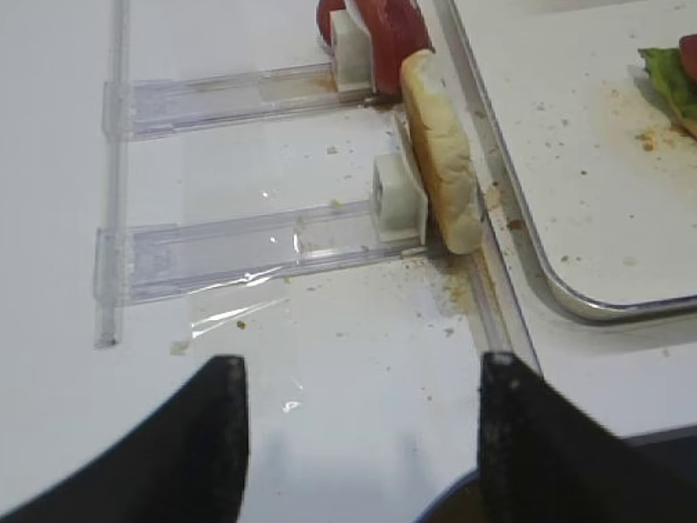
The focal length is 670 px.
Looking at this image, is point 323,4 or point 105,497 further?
point 323,4

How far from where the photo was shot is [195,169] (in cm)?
35.4

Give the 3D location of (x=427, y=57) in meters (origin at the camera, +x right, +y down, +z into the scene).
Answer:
(0.032, -0.083, 0.273)

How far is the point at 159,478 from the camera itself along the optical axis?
0.256ft

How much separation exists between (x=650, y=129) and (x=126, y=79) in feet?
0.955

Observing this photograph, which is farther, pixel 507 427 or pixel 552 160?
pixel 552 160

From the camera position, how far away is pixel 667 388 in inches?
11.17

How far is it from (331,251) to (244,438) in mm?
208

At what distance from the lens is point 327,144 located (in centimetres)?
36.0

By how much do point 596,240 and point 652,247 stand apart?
0.025 metres

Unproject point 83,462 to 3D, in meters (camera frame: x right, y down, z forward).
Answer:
(-0.106, 0.080, 0.276)

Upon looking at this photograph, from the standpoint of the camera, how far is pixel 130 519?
0.225 ft

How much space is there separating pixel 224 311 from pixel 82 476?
0.232 meters

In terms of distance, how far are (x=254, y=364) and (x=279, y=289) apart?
0.126ft

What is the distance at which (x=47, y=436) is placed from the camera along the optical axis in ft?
0.926

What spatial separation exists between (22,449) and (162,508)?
0.237 metres

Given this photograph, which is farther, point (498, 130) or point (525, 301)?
point (498, 130)

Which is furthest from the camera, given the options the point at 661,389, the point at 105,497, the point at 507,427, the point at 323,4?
the point at 323,4

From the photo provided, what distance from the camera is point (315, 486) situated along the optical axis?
268mm

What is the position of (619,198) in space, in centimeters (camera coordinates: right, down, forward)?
(13.4, -3.1, 33.2)

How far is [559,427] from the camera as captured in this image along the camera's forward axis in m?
0.089

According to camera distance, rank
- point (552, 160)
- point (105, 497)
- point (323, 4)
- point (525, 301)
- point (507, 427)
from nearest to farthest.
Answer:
point (105, 497), point (507, 427), point (525, 301), point (552, 160), point (323, 4)

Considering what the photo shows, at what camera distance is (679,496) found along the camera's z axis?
0.236 feet
